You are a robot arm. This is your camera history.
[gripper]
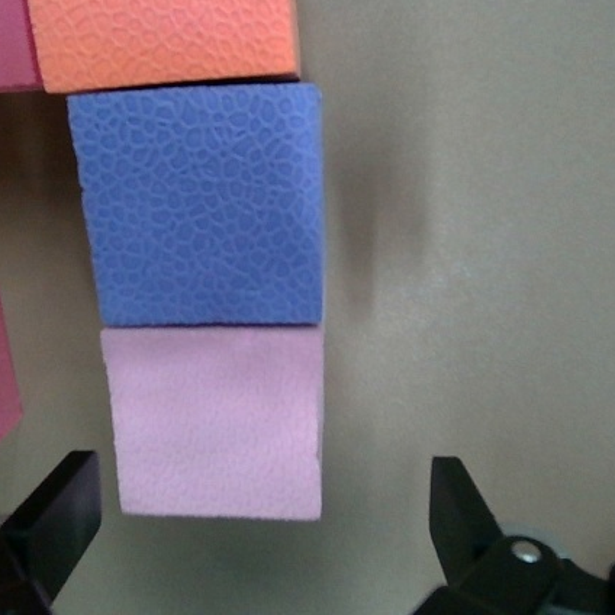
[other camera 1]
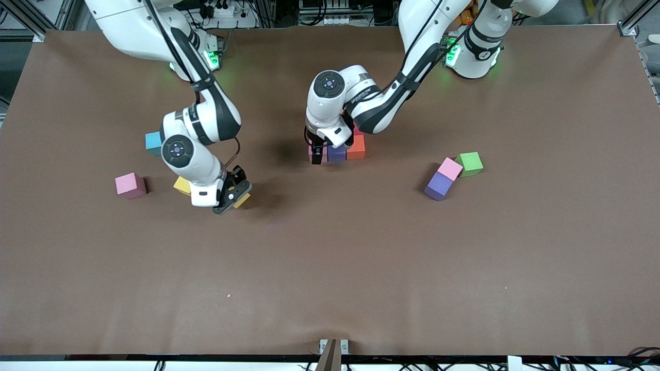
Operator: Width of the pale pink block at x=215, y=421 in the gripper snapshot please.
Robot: approximately 57 mm
